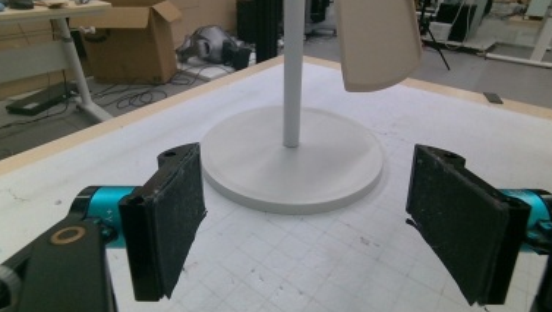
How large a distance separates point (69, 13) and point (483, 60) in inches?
131.52

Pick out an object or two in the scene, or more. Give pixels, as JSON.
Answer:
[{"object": "spatula blade", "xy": [377, 32]}]

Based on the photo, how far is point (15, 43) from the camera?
68.65 inches

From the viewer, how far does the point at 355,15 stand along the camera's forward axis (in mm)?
221

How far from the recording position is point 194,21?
2.878m

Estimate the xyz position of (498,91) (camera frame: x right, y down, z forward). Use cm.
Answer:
(167.6, -48.5, 236.6)

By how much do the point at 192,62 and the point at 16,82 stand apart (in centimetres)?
117.5

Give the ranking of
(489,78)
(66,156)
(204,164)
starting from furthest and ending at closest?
(489,78) → (66,156) → (204,164)

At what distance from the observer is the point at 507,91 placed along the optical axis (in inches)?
93.05

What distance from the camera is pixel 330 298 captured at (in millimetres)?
224

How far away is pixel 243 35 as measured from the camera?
3115 millimetres

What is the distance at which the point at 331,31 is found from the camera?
3.730 meters

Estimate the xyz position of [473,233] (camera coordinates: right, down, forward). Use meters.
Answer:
(0.046, 0.018, 0.074)

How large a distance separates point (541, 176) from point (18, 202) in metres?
0.536

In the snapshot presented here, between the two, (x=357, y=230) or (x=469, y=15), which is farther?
(x=469, y=15)

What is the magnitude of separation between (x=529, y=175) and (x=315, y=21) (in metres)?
3.760

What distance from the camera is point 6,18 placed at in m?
1.118

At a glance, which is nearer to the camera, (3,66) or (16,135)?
(3,66)
